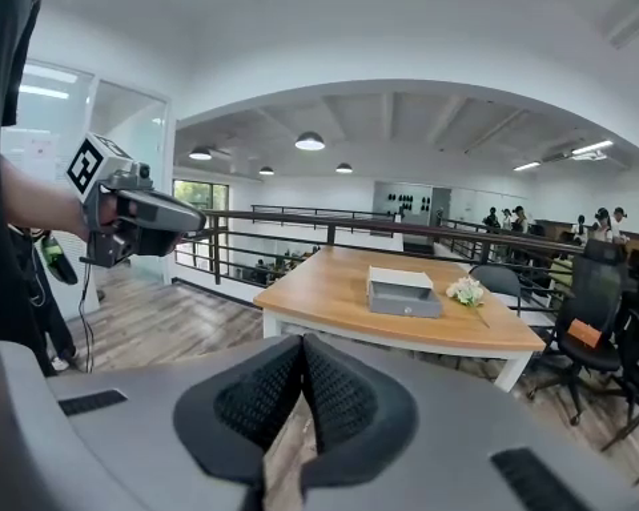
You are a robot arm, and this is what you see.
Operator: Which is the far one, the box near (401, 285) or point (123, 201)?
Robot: the box near (401, 285)
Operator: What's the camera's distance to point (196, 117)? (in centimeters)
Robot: roughly 201.2cm
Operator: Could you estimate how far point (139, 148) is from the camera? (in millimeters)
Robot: roughly 1983mm
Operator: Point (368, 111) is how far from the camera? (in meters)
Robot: roughly 4.731m
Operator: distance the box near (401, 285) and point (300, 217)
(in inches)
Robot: roughly 49.4in
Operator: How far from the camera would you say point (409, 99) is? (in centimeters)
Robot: roughly 390.8cm
